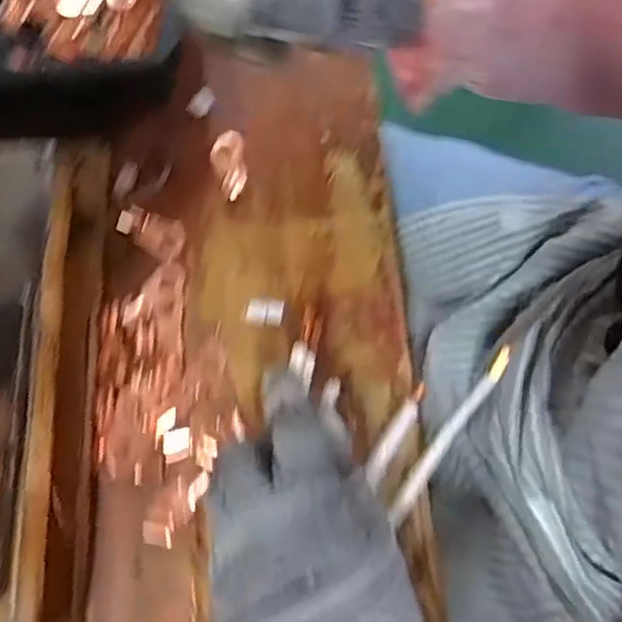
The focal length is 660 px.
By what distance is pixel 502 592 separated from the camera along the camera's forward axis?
47.2cm

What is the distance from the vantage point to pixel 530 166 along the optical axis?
60.3cm

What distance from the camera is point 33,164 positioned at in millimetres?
326

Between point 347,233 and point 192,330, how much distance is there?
0.108m

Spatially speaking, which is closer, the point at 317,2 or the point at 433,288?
the point at 317,2

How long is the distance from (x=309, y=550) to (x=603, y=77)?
0.285m

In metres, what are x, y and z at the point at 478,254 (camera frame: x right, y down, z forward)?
(0.143, -0.050, 0.571)

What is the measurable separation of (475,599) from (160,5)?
0.439 meters

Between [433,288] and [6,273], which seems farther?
[433,288]

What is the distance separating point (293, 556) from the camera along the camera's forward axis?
263 mm

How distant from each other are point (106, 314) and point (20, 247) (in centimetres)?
7.7

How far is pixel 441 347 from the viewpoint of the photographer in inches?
22.17

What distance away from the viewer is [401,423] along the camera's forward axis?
356 millimetres

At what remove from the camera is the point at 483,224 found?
0.564 meters

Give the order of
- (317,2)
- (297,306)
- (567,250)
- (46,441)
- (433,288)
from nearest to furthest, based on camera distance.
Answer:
1. (317,2)
2. (46,441)
3. (297,306)
4. (567,250)
5. (433,288)

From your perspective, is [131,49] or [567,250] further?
[567,250]

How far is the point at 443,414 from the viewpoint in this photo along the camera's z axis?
0.557 m

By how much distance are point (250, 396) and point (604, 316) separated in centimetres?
23.4

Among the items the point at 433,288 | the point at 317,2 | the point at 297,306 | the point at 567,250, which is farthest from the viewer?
the point at 433,288

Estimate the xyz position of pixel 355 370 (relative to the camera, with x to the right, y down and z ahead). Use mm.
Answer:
(25, 32, 384)

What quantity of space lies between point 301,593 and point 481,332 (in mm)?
341

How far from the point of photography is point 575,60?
1.133 ft

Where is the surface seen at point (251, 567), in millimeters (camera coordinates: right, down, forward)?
(-24, 98, 269)
